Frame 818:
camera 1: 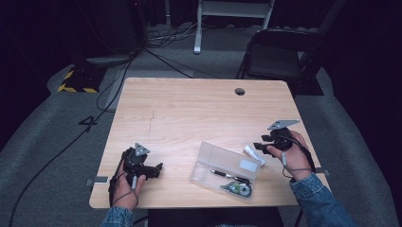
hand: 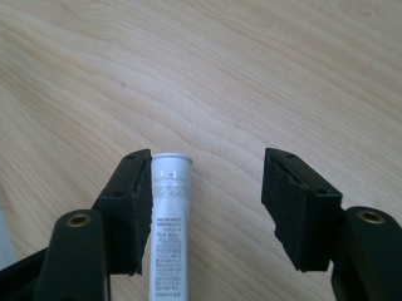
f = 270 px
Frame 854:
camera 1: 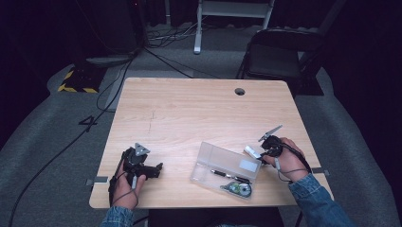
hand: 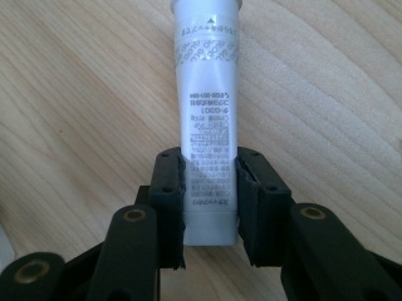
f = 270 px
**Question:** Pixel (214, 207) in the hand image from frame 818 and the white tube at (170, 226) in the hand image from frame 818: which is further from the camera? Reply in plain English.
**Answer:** That would be pixel (214, 207) in the hand image from frame 818.

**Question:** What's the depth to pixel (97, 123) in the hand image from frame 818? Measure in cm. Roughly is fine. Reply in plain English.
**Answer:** I'd say 19 centimeters.

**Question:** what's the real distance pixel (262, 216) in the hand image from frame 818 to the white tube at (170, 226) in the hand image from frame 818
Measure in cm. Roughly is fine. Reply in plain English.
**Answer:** Approximately 6 centimeters.

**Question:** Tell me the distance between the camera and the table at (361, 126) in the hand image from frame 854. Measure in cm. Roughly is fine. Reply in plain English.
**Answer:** It's about 12 centimeters away.

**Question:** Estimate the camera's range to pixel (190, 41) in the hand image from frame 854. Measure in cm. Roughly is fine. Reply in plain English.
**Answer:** Approximately 8 centimeters.

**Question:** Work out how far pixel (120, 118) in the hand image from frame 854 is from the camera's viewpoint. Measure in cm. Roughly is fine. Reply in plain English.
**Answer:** 11 centimeters from the camera.

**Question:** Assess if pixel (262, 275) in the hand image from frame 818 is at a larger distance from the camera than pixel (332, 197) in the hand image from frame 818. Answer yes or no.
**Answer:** yes

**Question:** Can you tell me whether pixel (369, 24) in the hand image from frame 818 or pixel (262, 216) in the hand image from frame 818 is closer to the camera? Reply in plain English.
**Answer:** Pixel (262, 216) in the hand image from frame 818 is in front.

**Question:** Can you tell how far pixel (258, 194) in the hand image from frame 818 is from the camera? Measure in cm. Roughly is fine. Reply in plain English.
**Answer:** 17 centimeters from the camera.

